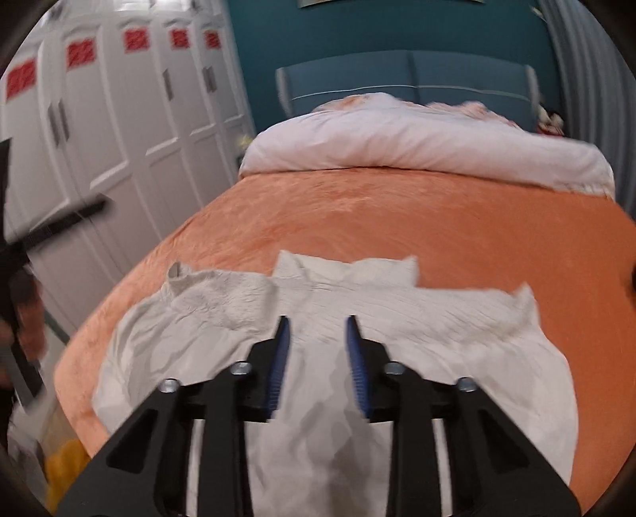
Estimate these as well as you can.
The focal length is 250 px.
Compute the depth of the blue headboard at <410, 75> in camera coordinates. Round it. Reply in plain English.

The camera is separated from the blue headboard at <410, 75> by 47 inches.

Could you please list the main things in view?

There is a bed with an orange cover and a blue headboard, white fabric items, white wardrobes, a grey curtain and black grippers.

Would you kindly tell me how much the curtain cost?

I can't tell the curtain's price from a photo.

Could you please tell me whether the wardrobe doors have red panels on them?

Yes, they do.

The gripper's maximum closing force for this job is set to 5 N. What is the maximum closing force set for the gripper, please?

It is 5 N.

